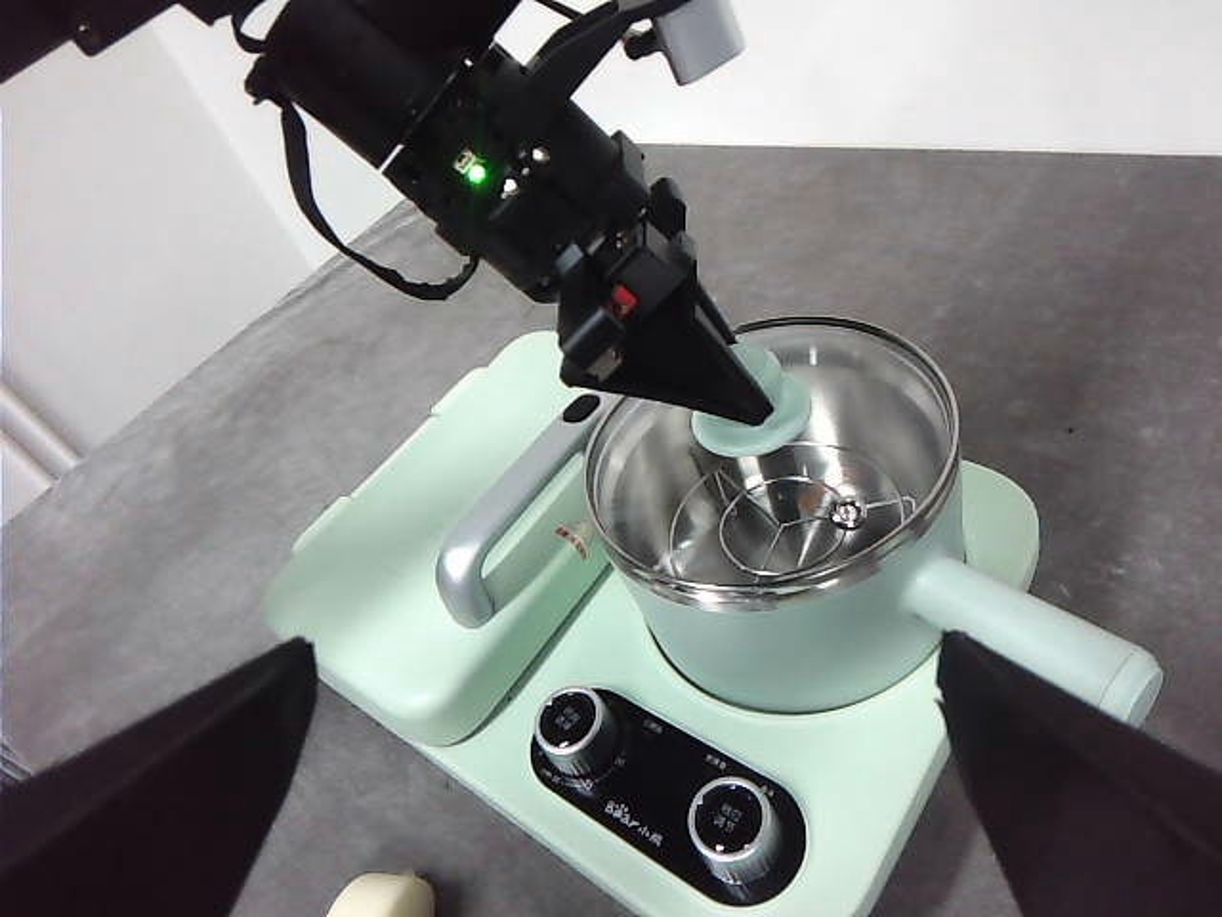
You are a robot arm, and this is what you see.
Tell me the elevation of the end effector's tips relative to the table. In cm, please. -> Approximately 29.3 cm
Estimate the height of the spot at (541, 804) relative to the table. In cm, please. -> Approximately 5.6 cm
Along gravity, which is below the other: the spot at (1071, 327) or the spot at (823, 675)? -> The spot at (1071, 327)
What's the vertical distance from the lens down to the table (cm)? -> Approximately 39.6 cm
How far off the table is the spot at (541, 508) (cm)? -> Approximately 10.7 cm
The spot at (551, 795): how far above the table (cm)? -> Approximately 5.6 cm
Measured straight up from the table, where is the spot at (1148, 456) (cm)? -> Approximately 0.0 cm
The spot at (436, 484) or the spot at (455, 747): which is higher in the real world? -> The spot at (436, 484)
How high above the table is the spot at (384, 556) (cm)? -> Approximately 8.9 cm
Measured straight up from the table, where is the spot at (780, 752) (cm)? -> Approximately 5.4 cm
